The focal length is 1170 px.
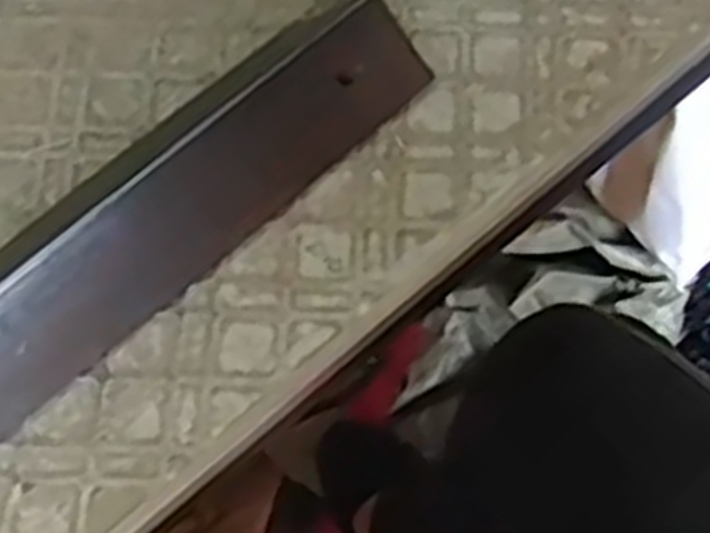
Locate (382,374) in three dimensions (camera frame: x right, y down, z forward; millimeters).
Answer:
(24, 93, 1010)

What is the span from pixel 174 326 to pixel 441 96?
109 millimetres

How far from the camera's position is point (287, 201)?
14.05 inches

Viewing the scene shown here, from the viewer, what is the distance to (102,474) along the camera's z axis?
33.2cm

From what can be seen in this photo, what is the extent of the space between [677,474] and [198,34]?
0.28 metres

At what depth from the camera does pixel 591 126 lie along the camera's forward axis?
358mm

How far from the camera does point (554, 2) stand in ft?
1.24

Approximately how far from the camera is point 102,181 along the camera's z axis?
0.36 m

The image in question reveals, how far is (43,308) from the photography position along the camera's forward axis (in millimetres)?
335

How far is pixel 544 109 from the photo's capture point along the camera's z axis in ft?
1.19

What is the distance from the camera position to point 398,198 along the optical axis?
35.7cm

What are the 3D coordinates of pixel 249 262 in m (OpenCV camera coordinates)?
(-0.031, -0.001, 0.353)

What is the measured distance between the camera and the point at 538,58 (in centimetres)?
37.1

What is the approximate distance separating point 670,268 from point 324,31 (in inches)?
23.52

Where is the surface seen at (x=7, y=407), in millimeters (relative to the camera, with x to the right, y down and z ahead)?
(-96, 39, 334)

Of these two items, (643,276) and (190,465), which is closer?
(190,465)

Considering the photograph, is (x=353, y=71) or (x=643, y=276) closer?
(x=353, y=71)

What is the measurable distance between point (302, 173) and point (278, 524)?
723 millimetres

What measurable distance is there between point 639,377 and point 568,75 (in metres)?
0.20
